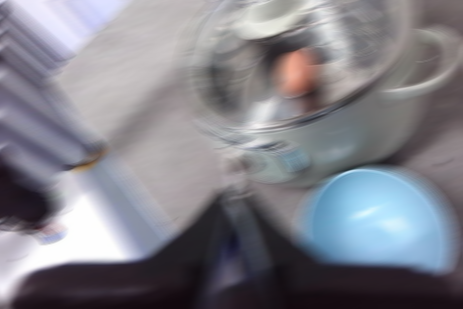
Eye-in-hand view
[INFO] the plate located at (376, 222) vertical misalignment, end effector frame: down 0.138m
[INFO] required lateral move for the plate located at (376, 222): right
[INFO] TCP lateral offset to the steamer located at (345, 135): right 0.098m
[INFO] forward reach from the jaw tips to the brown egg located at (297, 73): 0.260m
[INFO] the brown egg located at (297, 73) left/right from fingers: right 0.070m
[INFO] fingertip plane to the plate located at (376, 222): 0.169m
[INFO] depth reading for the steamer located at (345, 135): 0.308m
